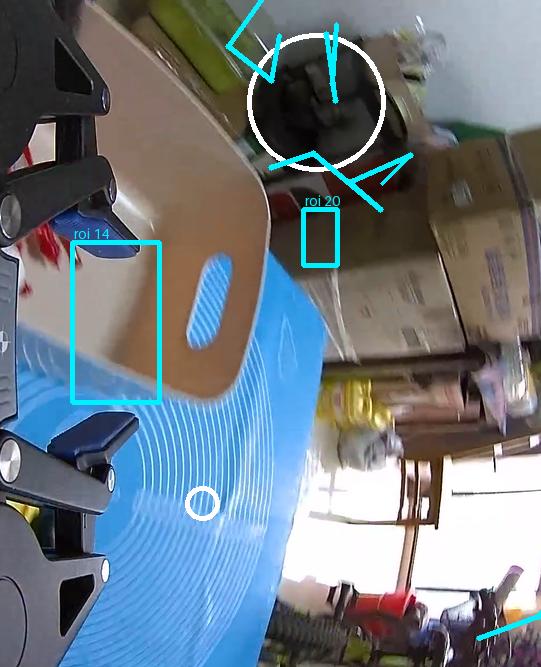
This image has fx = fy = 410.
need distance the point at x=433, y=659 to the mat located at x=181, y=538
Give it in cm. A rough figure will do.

61 cm

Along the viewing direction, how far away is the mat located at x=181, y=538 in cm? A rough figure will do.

35 cm

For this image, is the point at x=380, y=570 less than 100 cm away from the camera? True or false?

False

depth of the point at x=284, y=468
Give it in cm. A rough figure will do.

51 cm

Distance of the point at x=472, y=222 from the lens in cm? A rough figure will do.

72 cm

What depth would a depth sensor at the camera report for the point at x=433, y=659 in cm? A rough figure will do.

55 cm

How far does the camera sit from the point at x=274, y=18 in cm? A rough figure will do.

93 cm

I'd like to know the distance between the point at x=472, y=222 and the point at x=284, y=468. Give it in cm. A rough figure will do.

58 cm

